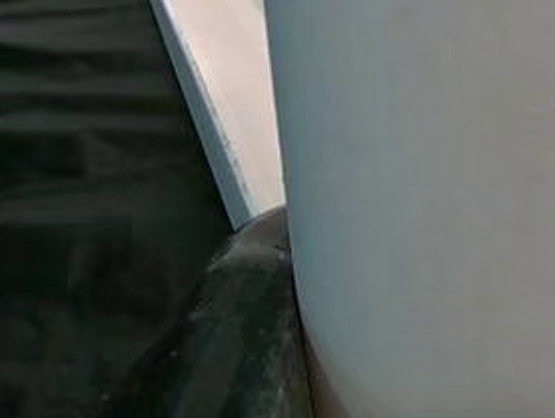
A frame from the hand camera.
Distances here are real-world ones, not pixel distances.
> Straight-line distance, point (424, 389) to point (306, 341)?
1.2 centimeters or so.
> Point (430, 321) — depth?
Roughly 6.5 centimeters from the viewpoint.
> Find the distance between point (192, 227) and the camera.
About 28.7 centimeters from the camera.
> Which is further into the scene, point (240, 383) or point (138, 219)?
Point (138, 219), it's more distant.
> Point (424, 389) is how far from the camera?
Looks like 6.8 centimeters.
> Quick one: depth of point (104, 19)?
Depth: 49.3 centimeters.
> Are the camera and point (306, 341) less than 20 centimeters apart?
Yes
